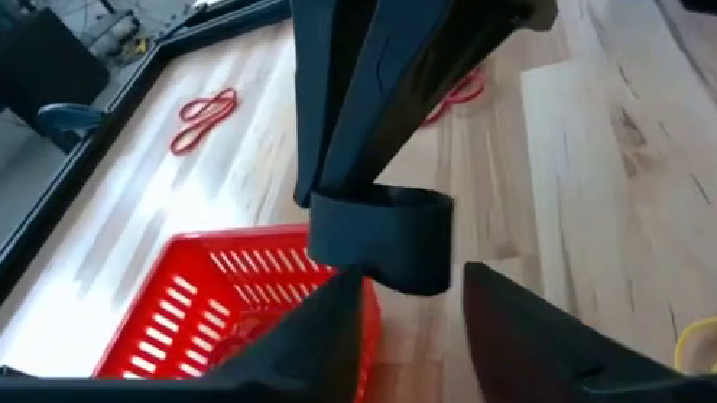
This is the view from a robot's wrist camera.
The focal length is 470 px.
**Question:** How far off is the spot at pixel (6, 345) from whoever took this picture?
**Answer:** 340 mm

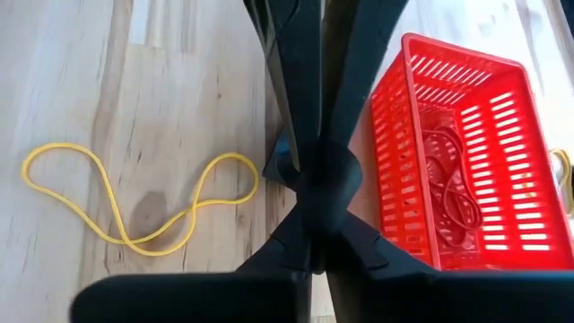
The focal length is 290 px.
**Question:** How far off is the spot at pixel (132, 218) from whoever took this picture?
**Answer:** 155 mm

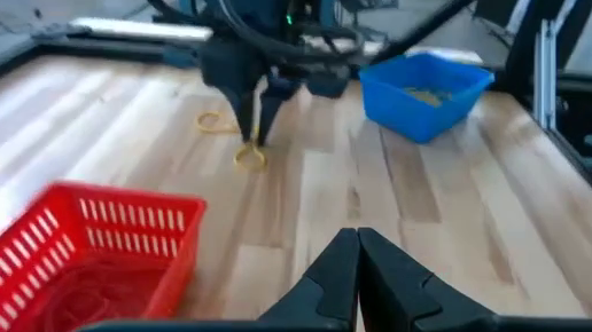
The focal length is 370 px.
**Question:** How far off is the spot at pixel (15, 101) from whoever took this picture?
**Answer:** 478 mm

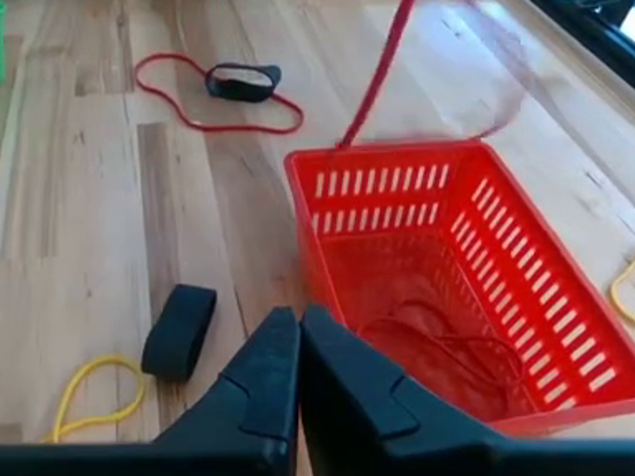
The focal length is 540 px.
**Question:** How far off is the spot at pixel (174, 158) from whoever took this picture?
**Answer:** 343 mm

